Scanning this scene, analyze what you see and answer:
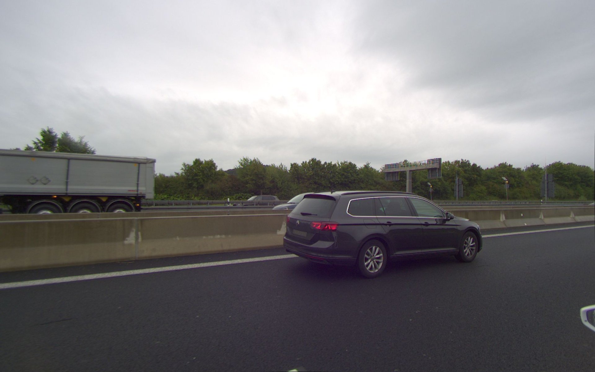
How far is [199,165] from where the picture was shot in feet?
244

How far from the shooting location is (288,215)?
459 centimetres

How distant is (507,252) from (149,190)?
1404 centimetres

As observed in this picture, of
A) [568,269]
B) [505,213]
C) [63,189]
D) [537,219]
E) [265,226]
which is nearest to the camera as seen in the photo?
[265,226]

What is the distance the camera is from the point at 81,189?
13061 mm

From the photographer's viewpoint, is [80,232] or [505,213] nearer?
[80,232]

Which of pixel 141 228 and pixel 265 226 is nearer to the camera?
pixel 265 226

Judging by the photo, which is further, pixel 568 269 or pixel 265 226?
pixel 568 269

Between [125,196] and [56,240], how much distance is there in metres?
9.33

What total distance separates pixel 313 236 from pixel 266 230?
0.72 metres

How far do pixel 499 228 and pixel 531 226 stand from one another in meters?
2.14

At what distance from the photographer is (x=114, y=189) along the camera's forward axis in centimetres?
1367

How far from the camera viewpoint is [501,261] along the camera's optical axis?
21.7 feet

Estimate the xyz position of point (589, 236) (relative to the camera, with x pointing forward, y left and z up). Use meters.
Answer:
(10.58, -10.04, -1.61)

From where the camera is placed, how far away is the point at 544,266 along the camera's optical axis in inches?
245

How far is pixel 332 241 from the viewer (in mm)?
5191

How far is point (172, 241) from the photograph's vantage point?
260 inches

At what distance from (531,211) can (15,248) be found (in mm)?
18668

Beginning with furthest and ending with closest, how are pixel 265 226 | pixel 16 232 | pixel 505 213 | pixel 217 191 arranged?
pixel 217 191 > pixel 505 213 > pixel 16 232 > pixel 265 226

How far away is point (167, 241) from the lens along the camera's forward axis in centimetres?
654

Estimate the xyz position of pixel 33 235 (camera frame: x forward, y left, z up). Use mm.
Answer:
(5488, 4790, -817)

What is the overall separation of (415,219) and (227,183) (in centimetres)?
7070

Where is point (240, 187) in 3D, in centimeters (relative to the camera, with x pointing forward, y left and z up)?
(7453, 1434, 16)
